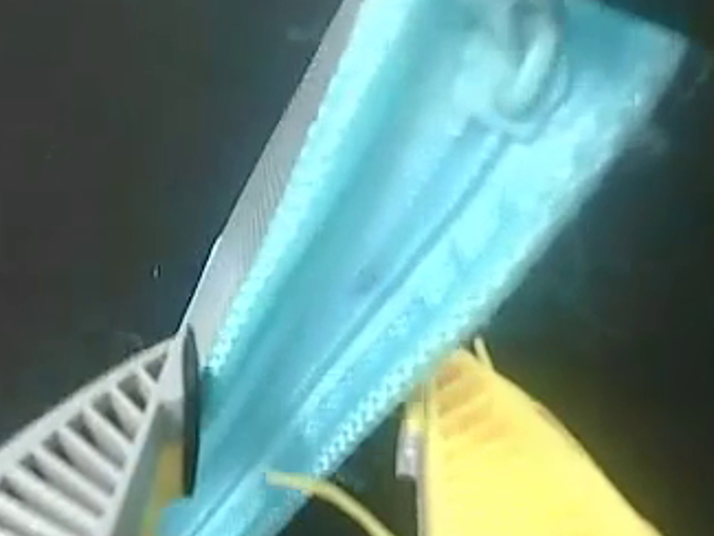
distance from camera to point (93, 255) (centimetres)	35.2
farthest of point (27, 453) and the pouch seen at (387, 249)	pouch seen at (387, 249)
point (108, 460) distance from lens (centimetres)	11.2
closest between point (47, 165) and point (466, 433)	point (466, 433)
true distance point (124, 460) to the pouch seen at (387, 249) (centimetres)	4.3
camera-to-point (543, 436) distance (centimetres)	11.5
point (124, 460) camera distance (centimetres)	11.0
